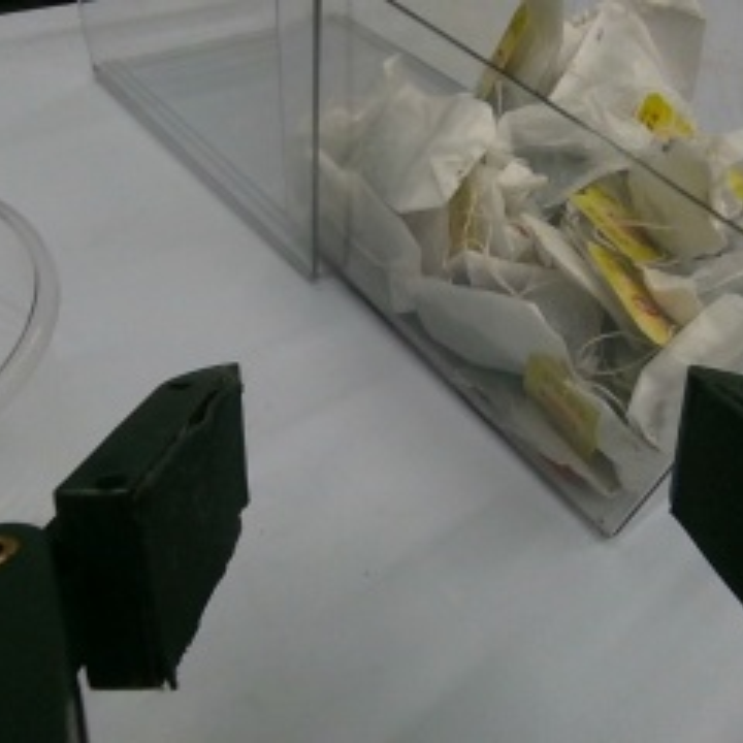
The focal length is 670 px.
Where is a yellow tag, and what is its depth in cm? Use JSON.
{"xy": [549, 382], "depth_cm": 17.6}
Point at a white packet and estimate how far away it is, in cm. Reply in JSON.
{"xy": [722, 338], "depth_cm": 15.5}
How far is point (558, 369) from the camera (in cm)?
17.0
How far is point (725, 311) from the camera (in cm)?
15.7
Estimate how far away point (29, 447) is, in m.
0.186
